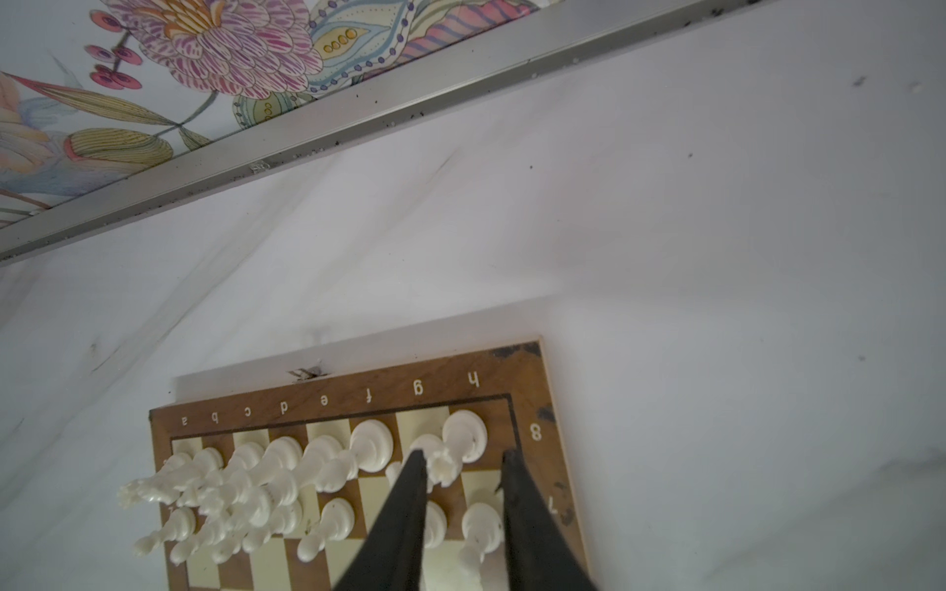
Q1. Measured from the gripper fingertips, where does the white plastic pawn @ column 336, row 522 sit? Use centimeters and the camera axes x forward, y left, z up, and give x, y, z.
A1. (5.1, 5.3, -4.9)

